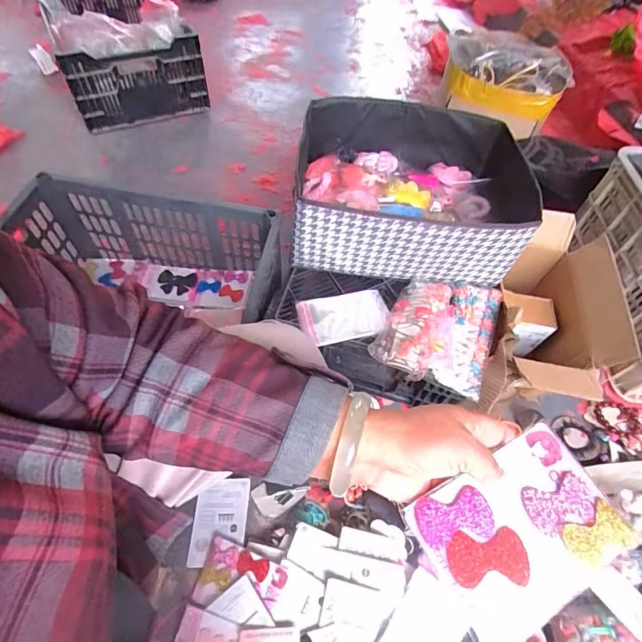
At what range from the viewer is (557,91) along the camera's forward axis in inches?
42.05

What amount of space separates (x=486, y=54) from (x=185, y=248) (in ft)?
3.326

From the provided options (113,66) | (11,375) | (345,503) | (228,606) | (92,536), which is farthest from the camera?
(113,66)

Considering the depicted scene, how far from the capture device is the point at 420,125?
0.836 m

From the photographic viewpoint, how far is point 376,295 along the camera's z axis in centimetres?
80.7

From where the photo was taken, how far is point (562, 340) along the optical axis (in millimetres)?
809

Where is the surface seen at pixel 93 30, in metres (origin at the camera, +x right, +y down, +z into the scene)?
(-0.732, -0.937, 1.281)

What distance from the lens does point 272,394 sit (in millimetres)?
279

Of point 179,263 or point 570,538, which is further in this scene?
point 179,263

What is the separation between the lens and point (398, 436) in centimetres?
27.0

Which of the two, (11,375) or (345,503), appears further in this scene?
(345,503)

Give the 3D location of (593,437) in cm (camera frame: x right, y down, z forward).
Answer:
(58.2, 24.8, 84.7)

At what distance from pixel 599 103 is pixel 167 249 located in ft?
4.754

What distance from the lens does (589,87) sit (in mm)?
1318

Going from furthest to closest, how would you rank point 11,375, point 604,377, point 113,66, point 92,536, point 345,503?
point 113,66 → point 604,377 → point 345,503 → point 92,536 → point 11,375

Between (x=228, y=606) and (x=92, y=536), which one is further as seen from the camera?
(x=228, y=606)

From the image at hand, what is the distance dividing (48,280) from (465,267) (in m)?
0.657

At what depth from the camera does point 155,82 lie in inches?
51.77

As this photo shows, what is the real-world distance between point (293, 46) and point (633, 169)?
4.790 ft

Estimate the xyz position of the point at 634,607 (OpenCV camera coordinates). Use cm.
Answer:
(47.5, 43.4, 60.1)

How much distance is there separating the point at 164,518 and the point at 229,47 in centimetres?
209.4

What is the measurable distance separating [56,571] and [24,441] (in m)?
0.070

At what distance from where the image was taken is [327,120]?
2.668 feet
